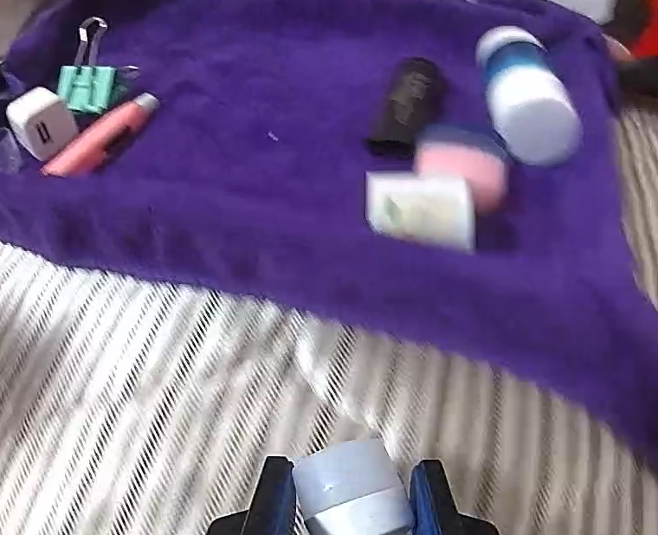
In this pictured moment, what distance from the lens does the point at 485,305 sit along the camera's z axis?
141 mm

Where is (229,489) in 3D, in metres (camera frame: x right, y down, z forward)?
(-0.028, 0.060, 0.135)

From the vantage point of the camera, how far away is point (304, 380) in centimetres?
15.7

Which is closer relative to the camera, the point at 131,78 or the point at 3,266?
the point at 3,266

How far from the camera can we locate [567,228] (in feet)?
0.554

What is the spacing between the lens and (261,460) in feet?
0.459

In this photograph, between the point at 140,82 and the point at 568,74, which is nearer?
the point at 568,74

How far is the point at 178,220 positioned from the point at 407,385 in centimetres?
8.6

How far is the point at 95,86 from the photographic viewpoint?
0.849 ft

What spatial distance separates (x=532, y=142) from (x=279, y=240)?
0.123 m

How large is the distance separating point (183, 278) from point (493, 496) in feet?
0.392

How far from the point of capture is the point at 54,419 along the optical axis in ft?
0.492

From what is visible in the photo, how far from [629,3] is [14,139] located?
34.8cm

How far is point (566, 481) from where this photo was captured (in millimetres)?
130

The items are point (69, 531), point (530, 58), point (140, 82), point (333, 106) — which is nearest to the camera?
point (69, 531)

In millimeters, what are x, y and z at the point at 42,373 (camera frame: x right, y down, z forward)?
(-99, 33, 162)

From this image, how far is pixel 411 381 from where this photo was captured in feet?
0.508

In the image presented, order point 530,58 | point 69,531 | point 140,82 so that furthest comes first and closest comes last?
point 140,82
point 530,58
point 69,531

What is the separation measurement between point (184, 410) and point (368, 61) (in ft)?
0.701

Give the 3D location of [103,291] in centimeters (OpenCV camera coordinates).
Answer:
(-8.3, 0.7, 18.4)

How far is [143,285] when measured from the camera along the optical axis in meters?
0.185

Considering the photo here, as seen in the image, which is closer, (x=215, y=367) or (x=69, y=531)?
(x=69, y=531)

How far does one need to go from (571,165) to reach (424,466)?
141mm
